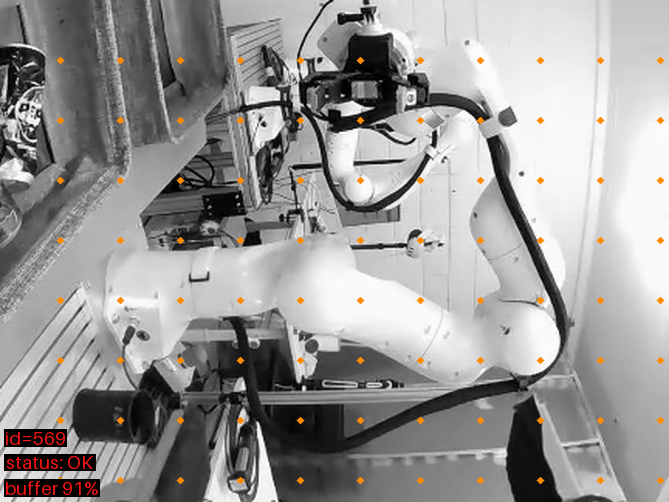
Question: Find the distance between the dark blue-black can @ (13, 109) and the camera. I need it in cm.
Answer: 37.3 cm.

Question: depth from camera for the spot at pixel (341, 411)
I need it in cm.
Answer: 307.2 cm.

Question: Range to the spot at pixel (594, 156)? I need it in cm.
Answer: 343.8 cm.

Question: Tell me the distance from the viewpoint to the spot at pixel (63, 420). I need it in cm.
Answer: 70.2 cm.

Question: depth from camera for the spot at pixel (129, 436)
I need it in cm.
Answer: 73.9 cm.

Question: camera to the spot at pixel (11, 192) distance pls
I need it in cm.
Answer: 38.7 cm.

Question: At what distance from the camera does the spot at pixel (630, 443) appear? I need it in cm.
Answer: 289.9 cm.

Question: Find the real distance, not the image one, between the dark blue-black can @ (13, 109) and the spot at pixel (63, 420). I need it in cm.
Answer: 49.7 cm.

